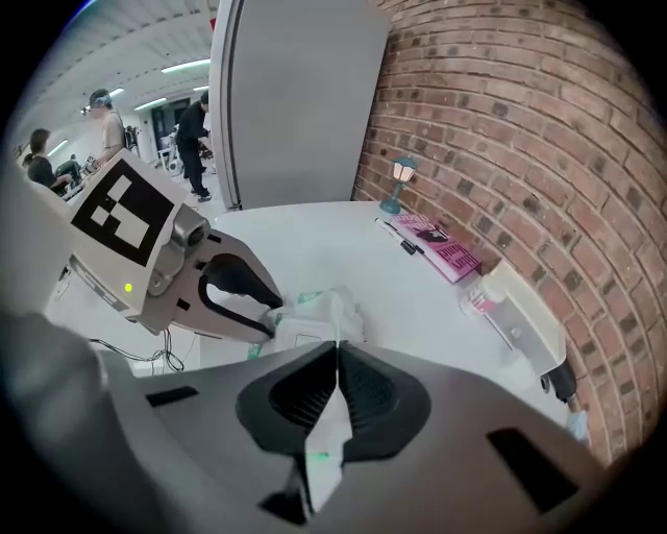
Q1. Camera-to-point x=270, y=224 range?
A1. 35.2cm

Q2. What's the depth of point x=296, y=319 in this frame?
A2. 16.2cm

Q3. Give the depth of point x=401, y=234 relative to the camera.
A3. 37.8cm

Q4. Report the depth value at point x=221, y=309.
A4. 11.8cm

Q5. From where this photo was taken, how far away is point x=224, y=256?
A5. 13.7cm

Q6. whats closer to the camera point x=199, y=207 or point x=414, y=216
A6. point x=414, y=216

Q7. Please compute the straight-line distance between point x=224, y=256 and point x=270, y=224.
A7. 23.6cm

